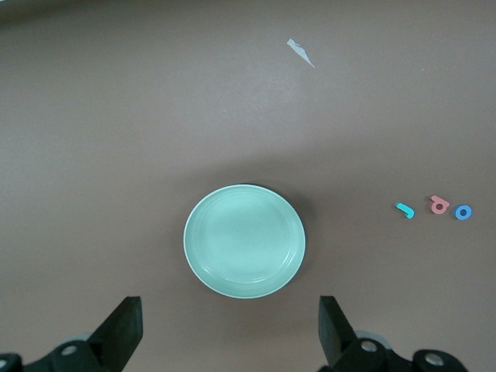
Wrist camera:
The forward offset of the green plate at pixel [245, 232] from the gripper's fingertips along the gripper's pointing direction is 33.3 centimeters.
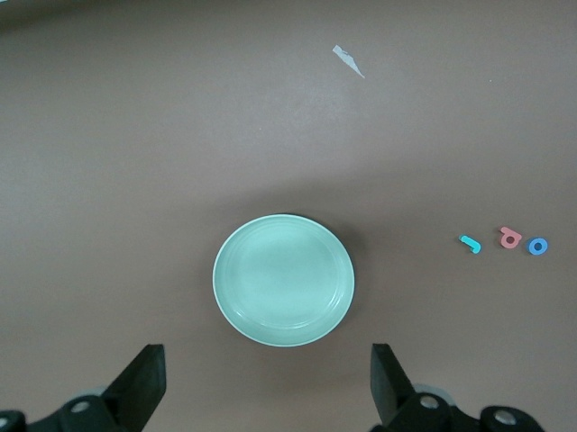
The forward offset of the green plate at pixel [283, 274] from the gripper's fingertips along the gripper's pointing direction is 33.4 centimeters.
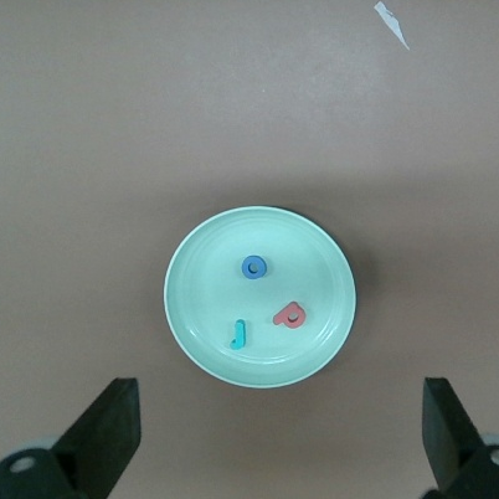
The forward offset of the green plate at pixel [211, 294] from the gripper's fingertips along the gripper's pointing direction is 34.2 centimeters.
